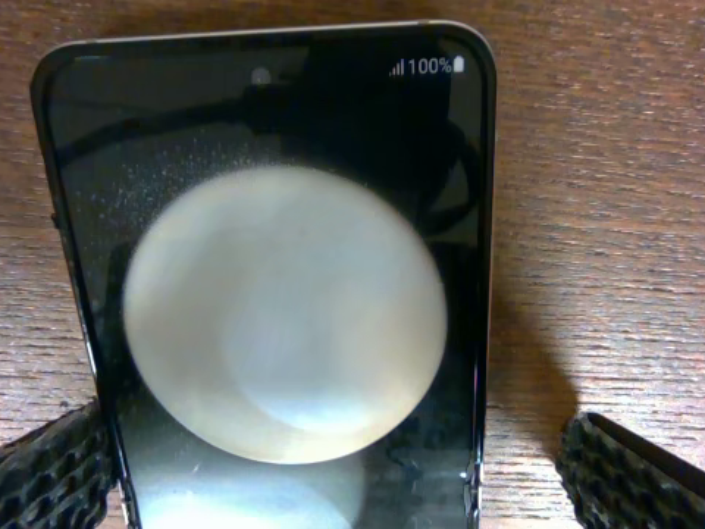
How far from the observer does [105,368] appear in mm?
93

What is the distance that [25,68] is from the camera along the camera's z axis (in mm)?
80

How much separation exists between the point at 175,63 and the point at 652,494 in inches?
4.00

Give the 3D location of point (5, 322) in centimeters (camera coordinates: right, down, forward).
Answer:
(-6.8, 1.1, 9.3)

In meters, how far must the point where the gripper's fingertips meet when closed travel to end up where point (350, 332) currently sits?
0.022

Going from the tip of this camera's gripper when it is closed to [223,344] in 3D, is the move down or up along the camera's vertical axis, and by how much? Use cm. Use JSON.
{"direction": "up", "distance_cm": 1.9}

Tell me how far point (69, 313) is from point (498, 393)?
0.286 ft

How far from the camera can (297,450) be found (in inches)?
3.76

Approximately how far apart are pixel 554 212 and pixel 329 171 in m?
0.043

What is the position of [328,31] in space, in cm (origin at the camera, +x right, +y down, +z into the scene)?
(-0.4, -3.7, 7.6)

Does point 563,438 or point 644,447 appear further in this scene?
point 563,438

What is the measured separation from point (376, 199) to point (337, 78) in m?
0.021

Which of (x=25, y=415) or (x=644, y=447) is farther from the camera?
(x=25, y=415)

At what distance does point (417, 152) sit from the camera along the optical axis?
0.083 m

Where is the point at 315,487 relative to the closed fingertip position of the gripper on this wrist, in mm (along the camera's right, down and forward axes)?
(-7, 13, 5)

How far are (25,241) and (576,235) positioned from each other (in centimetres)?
10.4

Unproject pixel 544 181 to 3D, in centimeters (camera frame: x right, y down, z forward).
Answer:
(3.5, -1.5, 8.7)

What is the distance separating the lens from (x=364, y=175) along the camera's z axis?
8.4 centimetres

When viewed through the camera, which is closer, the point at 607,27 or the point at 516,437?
the point at 607,27

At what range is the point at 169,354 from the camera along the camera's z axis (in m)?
0.091

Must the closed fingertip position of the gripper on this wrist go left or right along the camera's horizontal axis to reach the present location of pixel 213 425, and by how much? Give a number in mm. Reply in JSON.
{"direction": "left", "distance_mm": 27}

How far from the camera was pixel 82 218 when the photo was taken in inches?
3.37

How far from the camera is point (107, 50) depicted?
0.251 ft

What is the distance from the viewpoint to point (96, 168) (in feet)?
0.273
